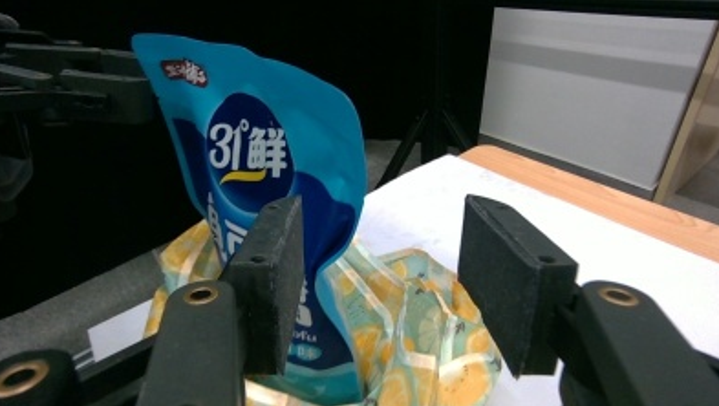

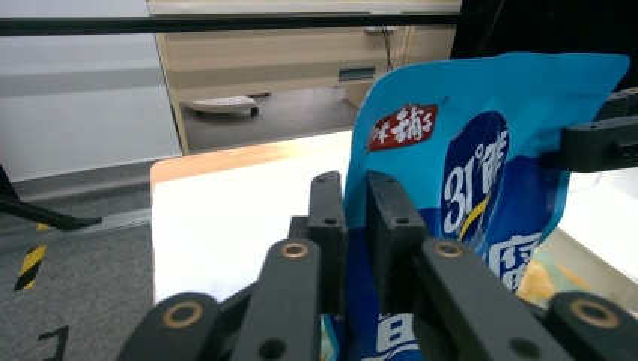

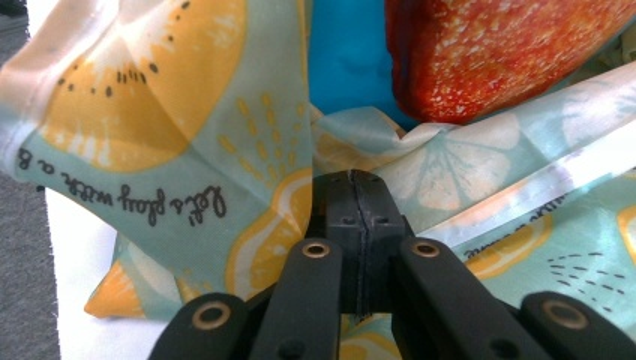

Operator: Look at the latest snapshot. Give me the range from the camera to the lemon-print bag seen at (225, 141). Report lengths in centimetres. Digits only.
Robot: 6.9
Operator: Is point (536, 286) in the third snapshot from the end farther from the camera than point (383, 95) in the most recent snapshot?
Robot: No.
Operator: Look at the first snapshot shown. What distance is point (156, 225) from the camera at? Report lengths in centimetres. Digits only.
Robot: 128.5
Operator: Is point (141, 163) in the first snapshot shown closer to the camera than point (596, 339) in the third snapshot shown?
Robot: No.
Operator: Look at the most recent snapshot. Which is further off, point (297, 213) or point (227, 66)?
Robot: point (297, 213)
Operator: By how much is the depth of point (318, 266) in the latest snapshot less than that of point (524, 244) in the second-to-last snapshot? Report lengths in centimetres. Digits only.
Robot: 11.4
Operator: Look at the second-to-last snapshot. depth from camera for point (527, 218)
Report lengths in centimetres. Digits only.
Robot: 17.7
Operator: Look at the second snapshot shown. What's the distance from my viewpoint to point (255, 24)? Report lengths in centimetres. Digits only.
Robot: 106.1
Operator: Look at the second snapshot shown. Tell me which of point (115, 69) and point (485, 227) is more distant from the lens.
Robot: point (115, 69)
